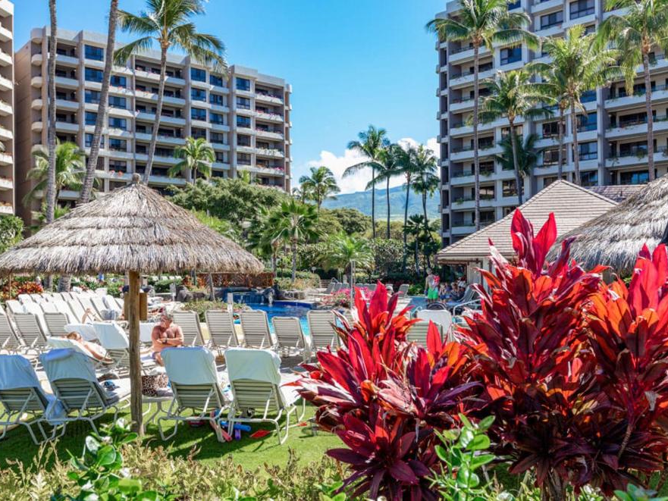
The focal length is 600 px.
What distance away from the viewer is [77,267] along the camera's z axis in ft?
21.7

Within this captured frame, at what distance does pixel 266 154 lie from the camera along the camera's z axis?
68457 mm

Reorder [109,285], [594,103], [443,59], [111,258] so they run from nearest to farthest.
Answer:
[111,258] < [109,285] < [594,103] < [443,59]

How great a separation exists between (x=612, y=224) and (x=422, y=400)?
7.83m

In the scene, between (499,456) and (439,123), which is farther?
(439,123)

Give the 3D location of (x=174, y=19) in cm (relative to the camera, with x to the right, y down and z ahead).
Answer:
(-661, -956, 2467)

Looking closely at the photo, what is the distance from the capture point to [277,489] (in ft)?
8.86

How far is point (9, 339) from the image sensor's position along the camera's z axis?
1155 cm

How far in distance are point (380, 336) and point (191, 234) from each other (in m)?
5.19

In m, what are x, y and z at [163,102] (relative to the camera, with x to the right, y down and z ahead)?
(-17.46, -15.13, 61.06)

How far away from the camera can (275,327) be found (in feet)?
35.7

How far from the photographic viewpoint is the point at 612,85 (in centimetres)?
4559

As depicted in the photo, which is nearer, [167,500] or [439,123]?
[167,500]

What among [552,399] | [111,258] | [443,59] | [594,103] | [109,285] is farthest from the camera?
[443,59]

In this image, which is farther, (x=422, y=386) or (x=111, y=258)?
(x=111, y=258)

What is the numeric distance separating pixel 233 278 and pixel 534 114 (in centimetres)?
2339

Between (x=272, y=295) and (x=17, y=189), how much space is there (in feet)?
131

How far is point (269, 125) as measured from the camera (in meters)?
70.9

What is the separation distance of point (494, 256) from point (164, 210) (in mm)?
5813

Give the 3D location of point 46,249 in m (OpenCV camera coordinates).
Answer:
(-3.33, -0.01, 6.90)

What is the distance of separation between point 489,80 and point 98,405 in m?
40.3

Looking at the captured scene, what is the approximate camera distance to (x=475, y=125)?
38.6m

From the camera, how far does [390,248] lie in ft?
150
